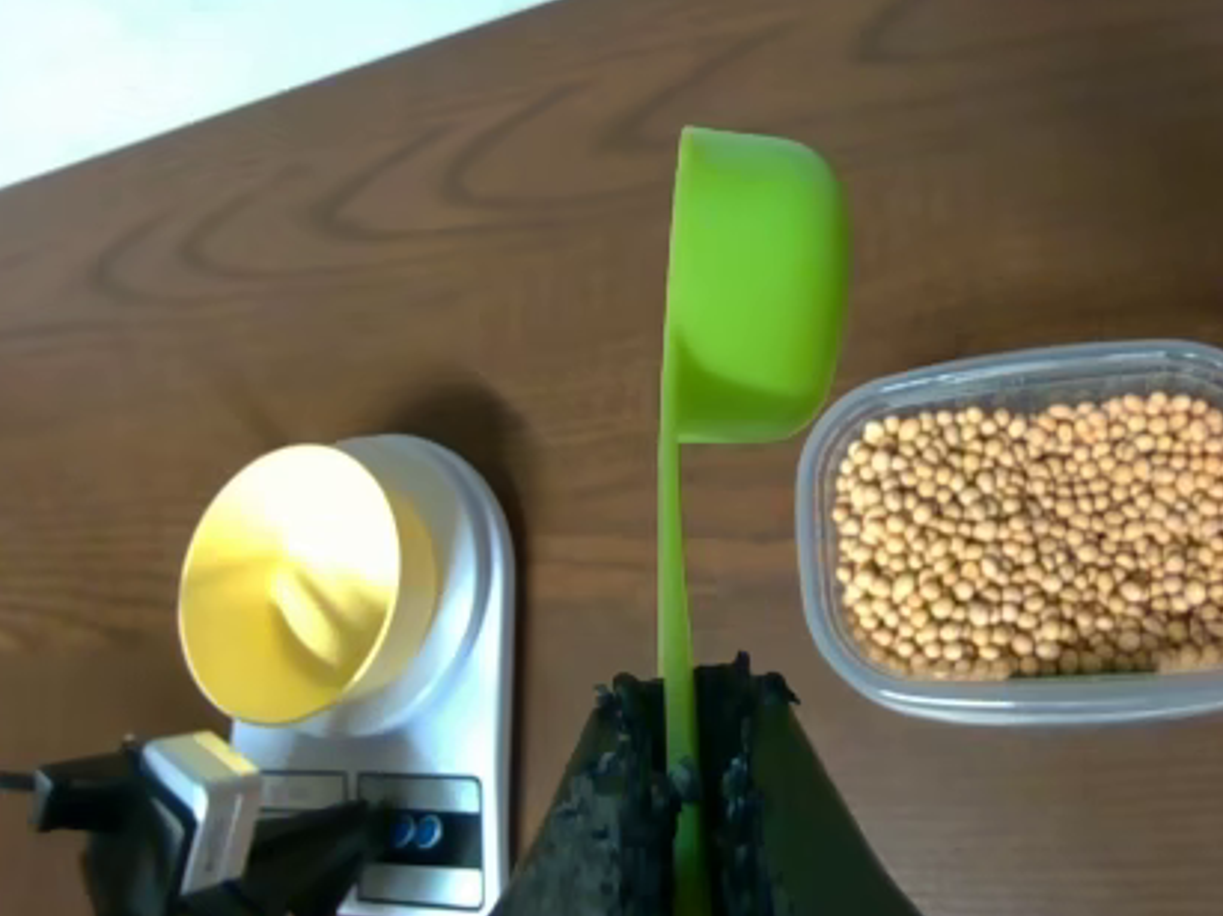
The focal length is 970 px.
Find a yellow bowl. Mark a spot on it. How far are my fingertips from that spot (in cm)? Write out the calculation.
Where the fingertips would meet: pixel (657, 780), depth ≈ 9.5 cm
Yellow bowl: pixel (307, 575), depth ≈ 45.6 cm
Forward = object depth - fingertip depth = 45.6 - 9.5 = 36.1 cm
Right of the fingertips ≈ -16.6 cm
Down from the fingertips ≈ 3.6 cm
Straight-line distance = √(forward² + right² + down²) = √(36.1² + (-16.6)² + 3.6²) = 39.9 cm
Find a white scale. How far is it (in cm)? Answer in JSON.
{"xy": [409, 747], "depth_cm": 43.5}
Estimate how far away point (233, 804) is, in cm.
33.5
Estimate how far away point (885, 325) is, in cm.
42.9
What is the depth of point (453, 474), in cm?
45.7
